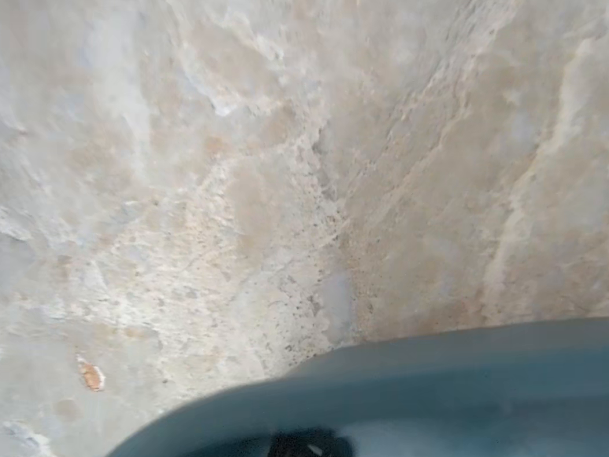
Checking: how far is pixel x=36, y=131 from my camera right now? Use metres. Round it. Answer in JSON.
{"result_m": 0.14}

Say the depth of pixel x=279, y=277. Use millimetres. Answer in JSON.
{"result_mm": 120}

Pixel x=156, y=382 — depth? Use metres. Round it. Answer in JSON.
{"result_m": 0.13}

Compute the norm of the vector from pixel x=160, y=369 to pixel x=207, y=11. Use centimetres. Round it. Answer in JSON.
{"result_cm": 10}

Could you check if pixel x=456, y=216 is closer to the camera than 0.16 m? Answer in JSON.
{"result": true}

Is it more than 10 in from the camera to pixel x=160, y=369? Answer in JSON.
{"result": false}

